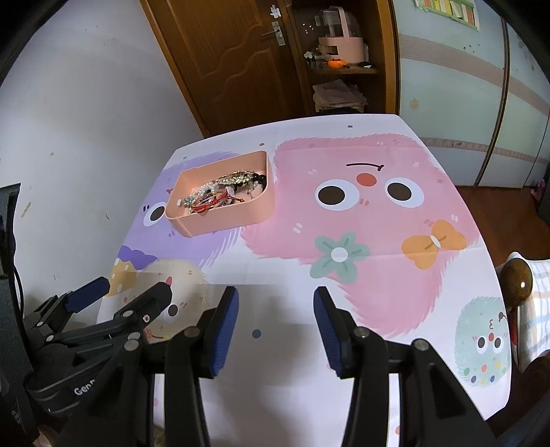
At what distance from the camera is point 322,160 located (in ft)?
1.182

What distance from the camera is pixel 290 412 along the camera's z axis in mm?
155

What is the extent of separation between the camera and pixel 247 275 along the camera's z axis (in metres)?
0.260

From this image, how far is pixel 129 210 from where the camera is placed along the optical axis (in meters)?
0.840

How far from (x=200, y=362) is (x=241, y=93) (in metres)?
1.623

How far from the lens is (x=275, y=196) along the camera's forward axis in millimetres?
331

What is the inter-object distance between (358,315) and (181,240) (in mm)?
284

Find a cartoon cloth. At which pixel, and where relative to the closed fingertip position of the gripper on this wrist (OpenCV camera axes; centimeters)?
(361, 275), offset (9.7, 0.8, 9.5)

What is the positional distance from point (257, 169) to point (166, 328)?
30.2cm

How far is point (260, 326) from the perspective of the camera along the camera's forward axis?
0.218 meters

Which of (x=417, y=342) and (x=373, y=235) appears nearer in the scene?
(x=417, y=342)

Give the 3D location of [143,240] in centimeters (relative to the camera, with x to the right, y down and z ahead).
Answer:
(-25.7, 0.6, 35.3)

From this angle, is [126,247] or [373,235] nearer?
[373,235]

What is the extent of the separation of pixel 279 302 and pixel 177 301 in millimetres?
143

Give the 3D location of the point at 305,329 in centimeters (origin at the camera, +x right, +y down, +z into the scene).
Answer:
(3.2, 9.8, 20.6)

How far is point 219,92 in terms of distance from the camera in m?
1.239

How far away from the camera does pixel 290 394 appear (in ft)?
0.550

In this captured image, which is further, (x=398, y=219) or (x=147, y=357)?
(x=398, y=219)
